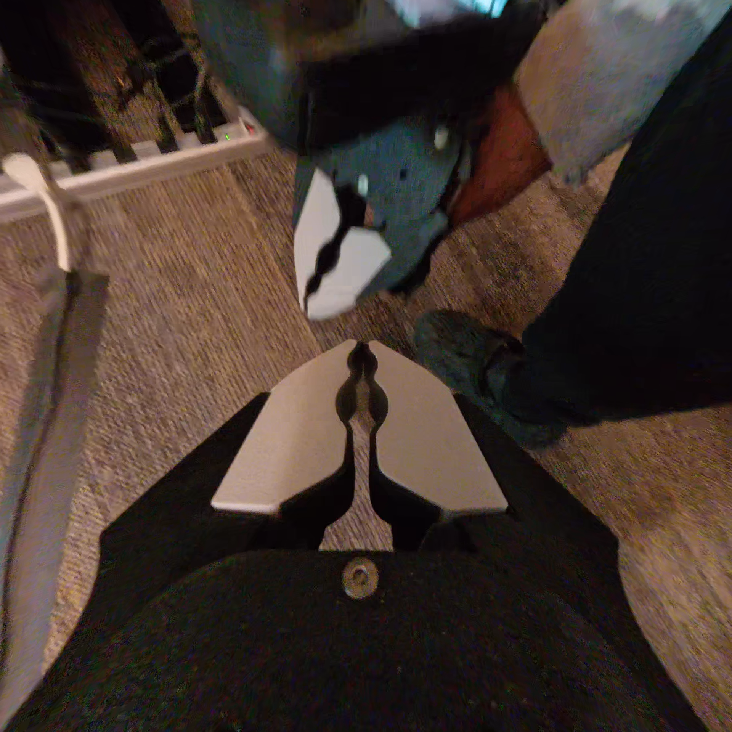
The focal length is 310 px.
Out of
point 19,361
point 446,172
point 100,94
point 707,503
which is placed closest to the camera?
point 446,172

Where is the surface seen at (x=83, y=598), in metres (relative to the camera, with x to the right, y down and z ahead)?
(-0.354, 0.291, 0.385)

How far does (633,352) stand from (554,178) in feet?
2.052

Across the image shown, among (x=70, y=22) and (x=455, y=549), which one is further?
(x=70, y=22)

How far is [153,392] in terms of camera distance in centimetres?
44.8

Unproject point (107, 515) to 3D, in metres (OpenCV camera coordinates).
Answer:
(-0.343, 0.198, 0.407)

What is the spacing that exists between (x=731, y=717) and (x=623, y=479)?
0.411m

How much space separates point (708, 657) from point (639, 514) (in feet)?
0.840

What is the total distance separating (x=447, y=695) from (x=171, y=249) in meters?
0.606

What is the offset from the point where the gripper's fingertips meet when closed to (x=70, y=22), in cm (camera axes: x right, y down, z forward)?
(-51.9, -59.5, 39.7)

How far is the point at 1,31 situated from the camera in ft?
1.645

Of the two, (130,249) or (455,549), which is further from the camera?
(130,249)

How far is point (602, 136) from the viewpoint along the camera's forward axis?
152 mm

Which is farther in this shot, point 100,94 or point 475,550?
point 100,94

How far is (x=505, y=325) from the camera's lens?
58.4 cm

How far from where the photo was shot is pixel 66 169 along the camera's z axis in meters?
0.456

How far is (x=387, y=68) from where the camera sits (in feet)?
0.260

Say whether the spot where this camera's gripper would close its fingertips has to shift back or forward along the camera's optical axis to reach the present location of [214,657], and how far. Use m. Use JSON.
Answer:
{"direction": "back", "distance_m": 0.103}

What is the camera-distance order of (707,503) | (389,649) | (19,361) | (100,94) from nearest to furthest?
1. (389,649)
2. (19,361)
3. (100,94)
4. (707,503)

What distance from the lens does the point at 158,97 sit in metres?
0.544

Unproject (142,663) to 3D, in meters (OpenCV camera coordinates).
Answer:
(-0.029, 0.039, 0.040)

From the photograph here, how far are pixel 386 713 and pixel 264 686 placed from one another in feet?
0.051

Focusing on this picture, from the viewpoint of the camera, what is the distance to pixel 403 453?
0.247ft

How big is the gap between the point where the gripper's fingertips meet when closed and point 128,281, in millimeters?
506

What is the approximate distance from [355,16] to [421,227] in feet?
0.276

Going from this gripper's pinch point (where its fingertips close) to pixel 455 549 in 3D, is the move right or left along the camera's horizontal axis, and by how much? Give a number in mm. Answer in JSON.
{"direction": "right", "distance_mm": 18}

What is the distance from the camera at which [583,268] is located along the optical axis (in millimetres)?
256
